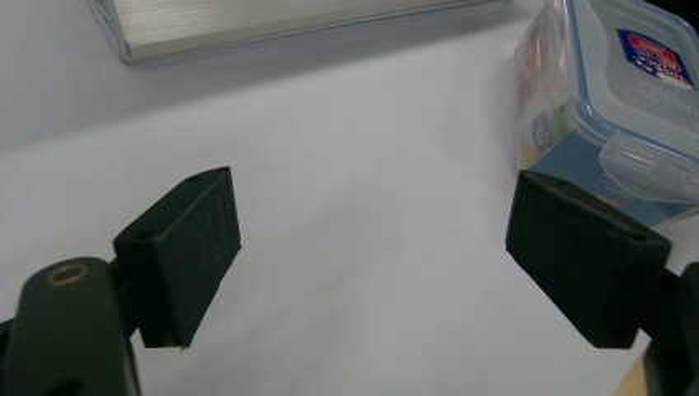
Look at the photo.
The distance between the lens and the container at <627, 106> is two hundred two millimetres.
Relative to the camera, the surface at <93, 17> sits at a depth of two hundred twenty-nine millimetres.
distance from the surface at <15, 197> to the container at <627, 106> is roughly three hundred fifteen millimetres
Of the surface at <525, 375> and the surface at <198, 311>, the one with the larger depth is the surface at <525, 375>.
